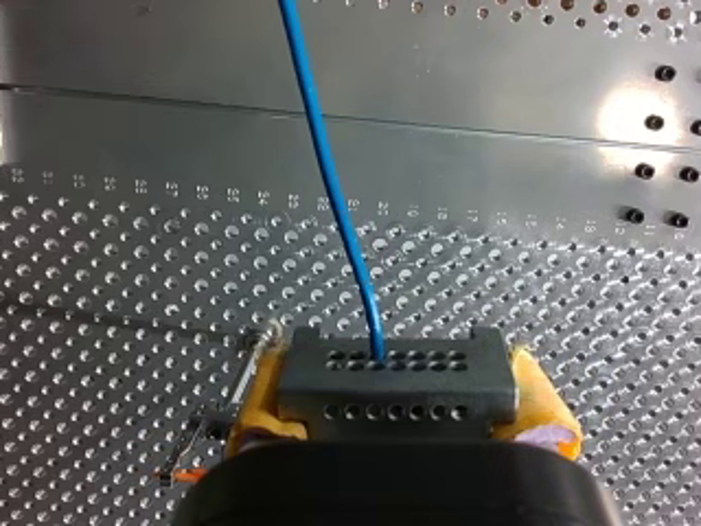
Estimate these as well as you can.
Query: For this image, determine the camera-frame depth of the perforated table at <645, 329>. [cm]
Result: 45.6cm
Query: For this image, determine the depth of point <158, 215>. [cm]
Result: 44.9cm
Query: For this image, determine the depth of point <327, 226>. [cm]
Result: 44.6cm
